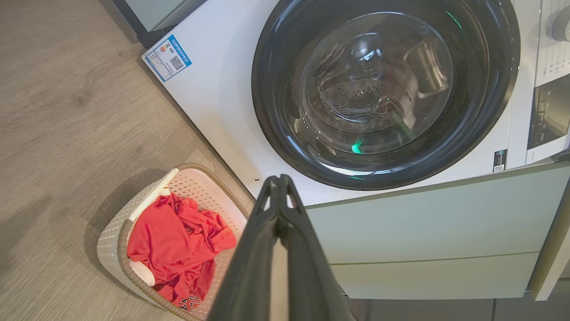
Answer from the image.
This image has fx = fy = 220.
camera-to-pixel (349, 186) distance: 56.4 cm
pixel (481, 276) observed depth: 79.8 cm
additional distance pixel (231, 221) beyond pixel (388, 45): 14.3 cm
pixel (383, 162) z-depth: 51.1 cm
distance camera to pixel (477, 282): 83.1 cm
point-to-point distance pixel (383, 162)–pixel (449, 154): 13.0 cm
